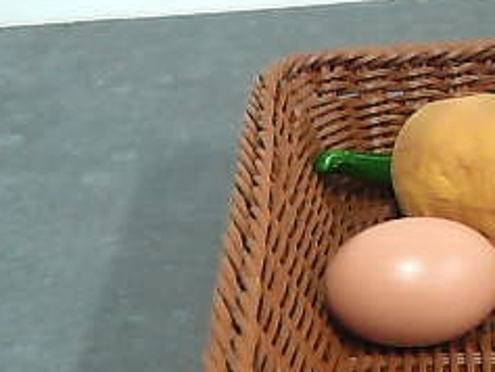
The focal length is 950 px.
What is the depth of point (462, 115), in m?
0.344
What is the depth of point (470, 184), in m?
0.332
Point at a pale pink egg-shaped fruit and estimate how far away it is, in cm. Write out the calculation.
Position in the image: (408, 283)
Opposite edges: (413, 218), (413, 345)
Apparent span = 345 - 218 = 127 px
True span ≈ 4.3 cm
Depth = focal length * true span / apparent span = 950 * 4.3 / 127 = 32.2 cm
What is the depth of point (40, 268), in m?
0.414
